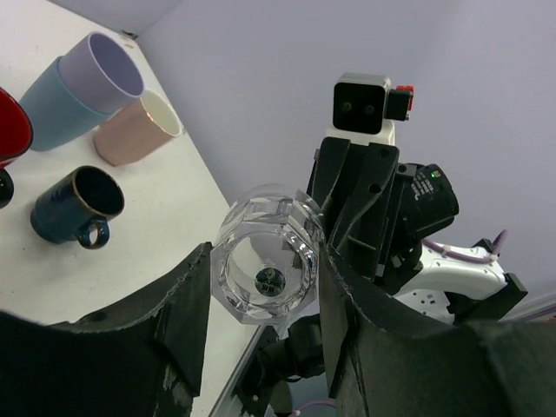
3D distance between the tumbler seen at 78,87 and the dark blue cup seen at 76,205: 13 cm
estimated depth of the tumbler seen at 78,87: 35 cm
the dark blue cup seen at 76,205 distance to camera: 34 cm
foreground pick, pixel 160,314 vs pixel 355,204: Pixel 160,314
